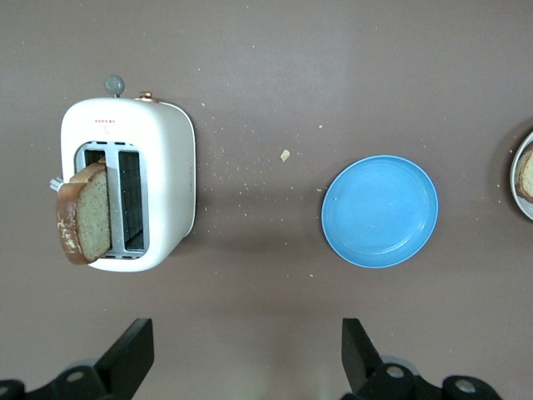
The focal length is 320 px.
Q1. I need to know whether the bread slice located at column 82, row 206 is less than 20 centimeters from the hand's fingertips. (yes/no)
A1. No.

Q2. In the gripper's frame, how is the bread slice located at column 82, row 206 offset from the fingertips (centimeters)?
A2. 19.1 centimeters to the left, 4.3 centimeters up and 18.4 centimeters forward.

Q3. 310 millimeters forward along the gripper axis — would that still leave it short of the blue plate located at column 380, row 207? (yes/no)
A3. Yes.

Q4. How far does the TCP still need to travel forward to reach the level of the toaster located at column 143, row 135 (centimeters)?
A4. 22.7 centimeters.

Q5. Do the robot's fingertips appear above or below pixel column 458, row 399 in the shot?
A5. Above.

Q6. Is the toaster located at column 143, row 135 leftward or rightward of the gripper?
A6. Left.

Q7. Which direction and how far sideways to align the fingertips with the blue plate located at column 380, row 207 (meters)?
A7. 0.202 meters to the right.

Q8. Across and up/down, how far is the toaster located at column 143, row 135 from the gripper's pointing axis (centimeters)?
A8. 13.9 centimeters to the left and 12.3 centimeters up.

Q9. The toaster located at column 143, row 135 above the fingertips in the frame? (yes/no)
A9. Yes.

